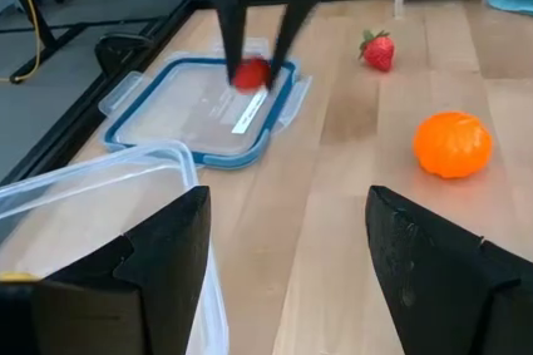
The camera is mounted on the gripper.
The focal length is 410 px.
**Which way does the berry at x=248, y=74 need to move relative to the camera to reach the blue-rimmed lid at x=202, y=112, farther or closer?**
farther

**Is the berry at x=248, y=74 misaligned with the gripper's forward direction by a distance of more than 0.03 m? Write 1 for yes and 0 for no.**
0

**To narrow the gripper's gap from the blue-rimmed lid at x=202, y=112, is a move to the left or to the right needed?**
left

